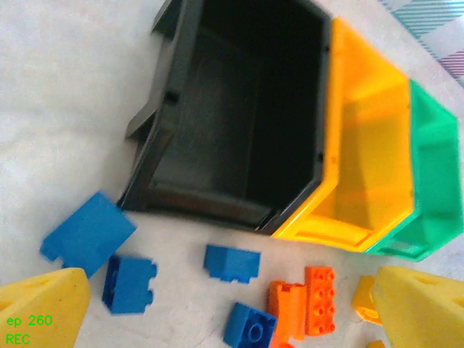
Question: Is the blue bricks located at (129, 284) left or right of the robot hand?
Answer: Left.

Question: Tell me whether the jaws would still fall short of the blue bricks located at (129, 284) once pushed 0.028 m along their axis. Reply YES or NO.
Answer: YES.

